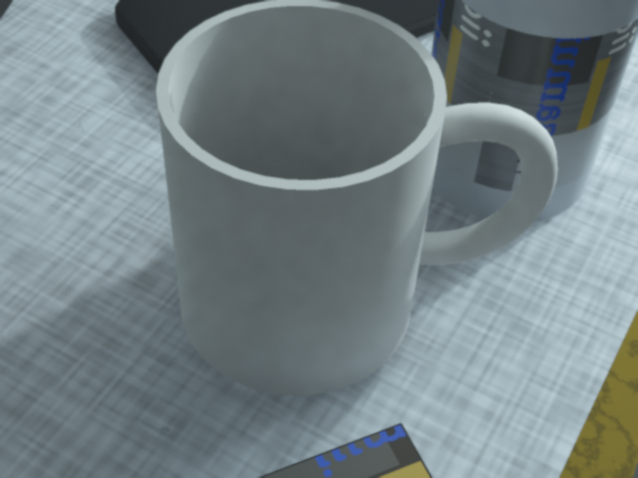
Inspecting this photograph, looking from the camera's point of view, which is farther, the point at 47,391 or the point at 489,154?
the point at 489,154

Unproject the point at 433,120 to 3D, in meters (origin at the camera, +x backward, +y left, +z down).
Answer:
(-0.245, -0.028, -0.029)

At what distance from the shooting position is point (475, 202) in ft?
1.108

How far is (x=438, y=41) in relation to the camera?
0.315m

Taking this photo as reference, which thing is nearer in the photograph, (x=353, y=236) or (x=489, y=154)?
(x=353, y=236)

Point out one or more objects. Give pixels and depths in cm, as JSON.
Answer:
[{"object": "mug", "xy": [322, 244], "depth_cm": 24.3}]

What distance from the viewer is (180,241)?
0.269 meters

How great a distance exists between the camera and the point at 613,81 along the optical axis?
30.5cm

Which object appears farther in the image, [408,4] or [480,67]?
[408,4]

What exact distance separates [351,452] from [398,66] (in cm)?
11.6

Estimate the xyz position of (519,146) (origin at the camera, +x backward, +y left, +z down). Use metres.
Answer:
(-0.269, -0.053, -0.024)

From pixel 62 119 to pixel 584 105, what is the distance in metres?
0.183

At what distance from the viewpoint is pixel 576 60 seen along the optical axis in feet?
0.947

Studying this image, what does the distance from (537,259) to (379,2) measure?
135 millimetres

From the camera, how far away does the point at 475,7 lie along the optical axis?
0.288 metres

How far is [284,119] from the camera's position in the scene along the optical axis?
0.997 feet

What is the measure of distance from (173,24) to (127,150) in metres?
0.064

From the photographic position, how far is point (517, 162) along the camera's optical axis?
31.9 cm
